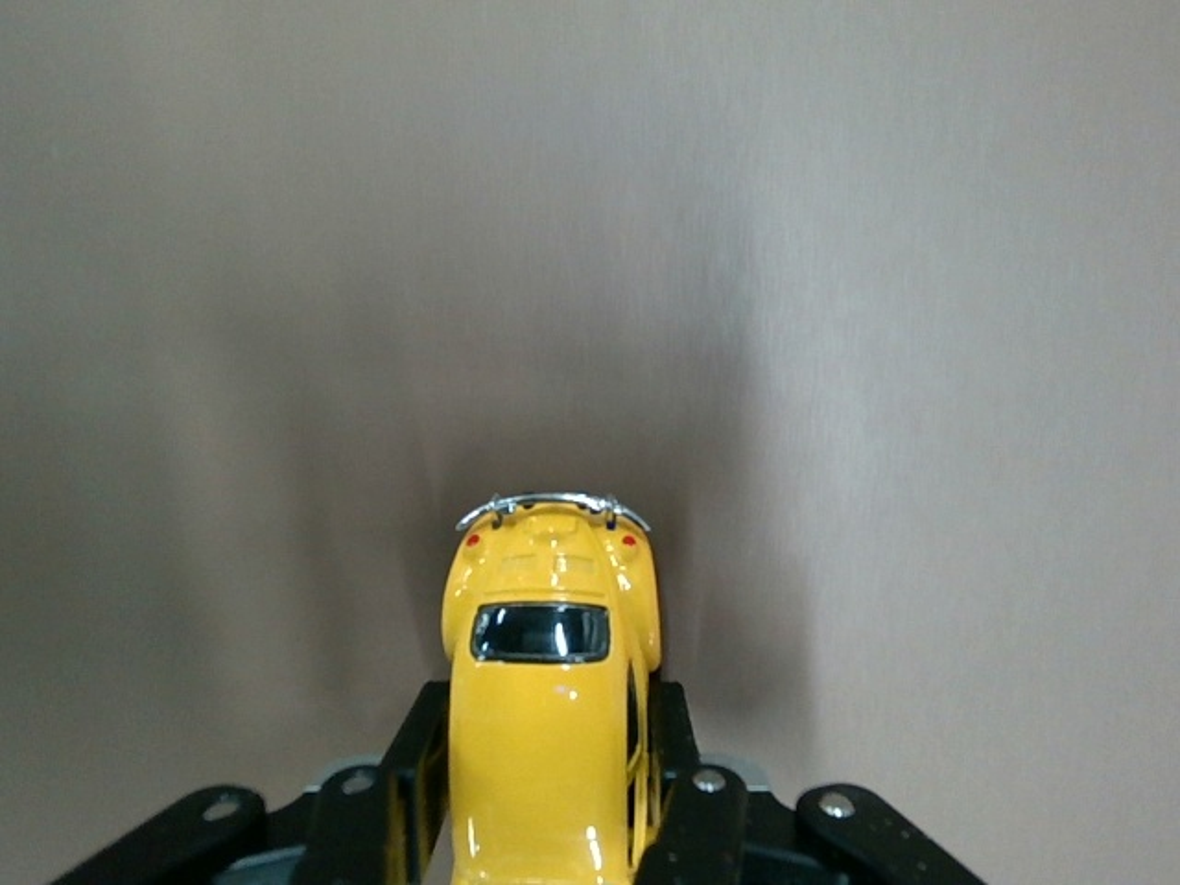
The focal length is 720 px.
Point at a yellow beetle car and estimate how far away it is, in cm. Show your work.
Location: (550, 607)
Opposite edges: (450, 688), (648, 688)
Apparent size = 648 - 450 = 198 px
Physical size ≈ 3.9 cm
Distance from the camera = focal length * physical size / apparent size = 720 * 3.9 / 198 = 14.2 cm
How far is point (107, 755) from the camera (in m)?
0.172
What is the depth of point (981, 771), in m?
0.155
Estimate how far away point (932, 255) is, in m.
0.145
